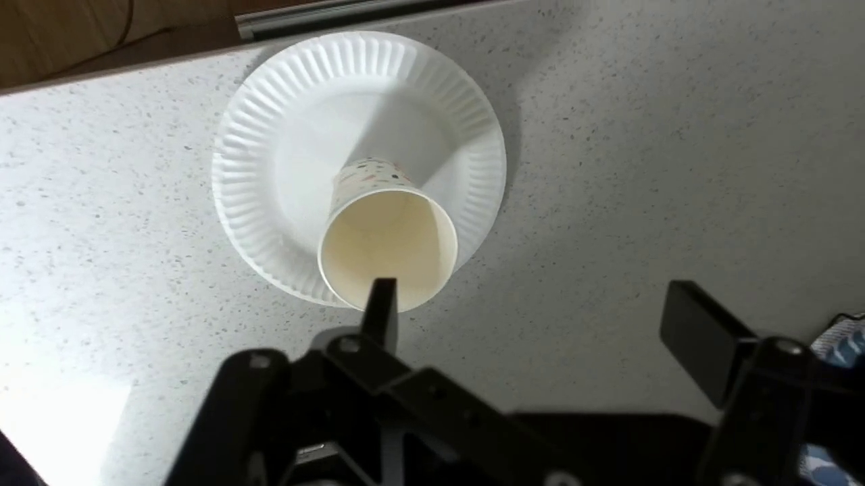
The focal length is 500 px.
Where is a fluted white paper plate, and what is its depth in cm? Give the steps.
Pixel: (359, 95)
Opposite edges: (217, 209), (495, 116)
Size in pixels = sqrt((495 - 217)^2 + (209 - 116)^2) = 293 px
True size: about 21.9 cm
Depth = focal length * true size / size in pixels = 500 * 21.9 / 293 = 37.4 cm
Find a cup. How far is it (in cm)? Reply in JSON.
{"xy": [388, 238], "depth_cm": 38.8}
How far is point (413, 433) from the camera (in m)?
0.09
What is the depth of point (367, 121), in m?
0.38
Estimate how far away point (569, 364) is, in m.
0.56
